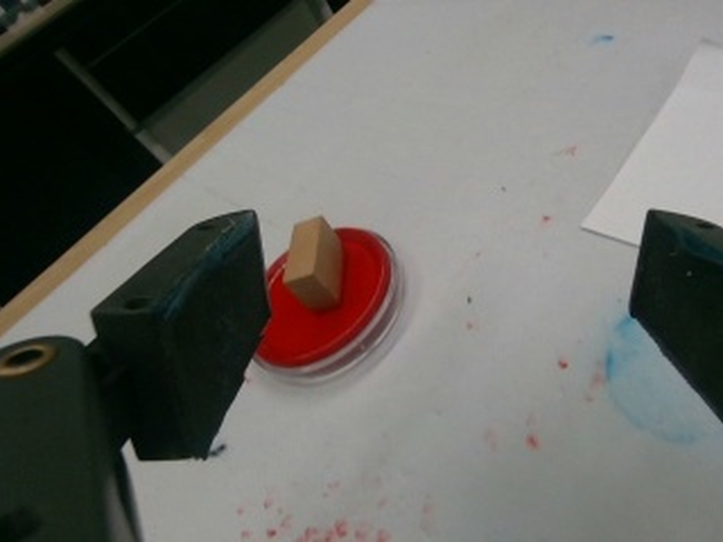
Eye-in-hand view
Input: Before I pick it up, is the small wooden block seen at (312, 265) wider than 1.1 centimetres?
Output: Yes
